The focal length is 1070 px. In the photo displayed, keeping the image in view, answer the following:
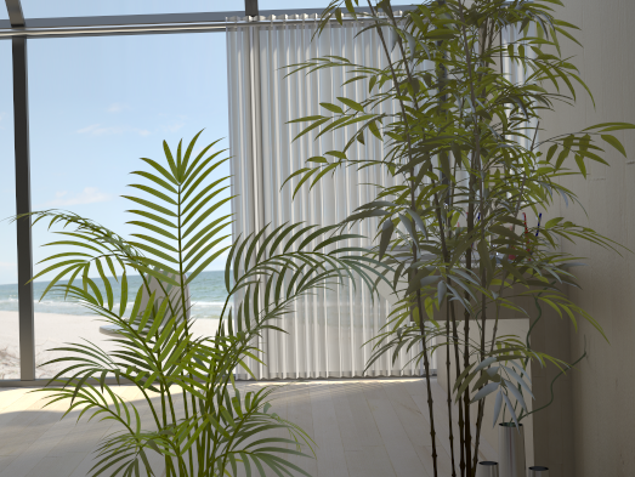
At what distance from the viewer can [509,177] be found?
256 centimetres

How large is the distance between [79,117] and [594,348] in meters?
13.8

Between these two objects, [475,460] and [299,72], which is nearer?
[475,460]

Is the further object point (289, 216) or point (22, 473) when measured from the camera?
point (289, 216)

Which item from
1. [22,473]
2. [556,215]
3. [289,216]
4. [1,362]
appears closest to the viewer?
[556,215]

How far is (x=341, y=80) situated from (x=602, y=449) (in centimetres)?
323

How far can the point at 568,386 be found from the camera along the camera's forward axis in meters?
3.67

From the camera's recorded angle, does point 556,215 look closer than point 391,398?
Yes

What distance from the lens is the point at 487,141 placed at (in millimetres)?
2529

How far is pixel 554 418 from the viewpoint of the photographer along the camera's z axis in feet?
12.0

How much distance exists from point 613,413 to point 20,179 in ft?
13.3

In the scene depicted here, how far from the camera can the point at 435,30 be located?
7.54ft

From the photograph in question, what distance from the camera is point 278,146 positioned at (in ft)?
20.1

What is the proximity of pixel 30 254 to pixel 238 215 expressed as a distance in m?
1.25

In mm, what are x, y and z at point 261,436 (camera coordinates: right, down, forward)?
(-247, 863, 4736)

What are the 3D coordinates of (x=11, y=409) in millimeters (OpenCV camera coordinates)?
(-1578, 882, 5500)

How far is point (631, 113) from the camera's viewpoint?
9.57 feet

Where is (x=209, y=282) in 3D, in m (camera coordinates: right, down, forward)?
(-1.67, 0.67, 16.50)

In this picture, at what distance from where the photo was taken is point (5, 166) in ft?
52.2

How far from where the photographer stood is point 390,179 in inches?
241

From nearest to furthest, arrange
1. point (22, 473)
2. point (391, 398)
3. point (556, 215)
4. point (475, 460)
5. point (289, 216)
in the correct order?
point (475, 460), point (556, 215), point (22, 473), point (391, 398), point (289, 216)

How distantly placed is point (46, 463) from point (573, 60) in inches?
100

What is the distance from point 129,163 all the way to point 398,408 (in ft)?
38.3
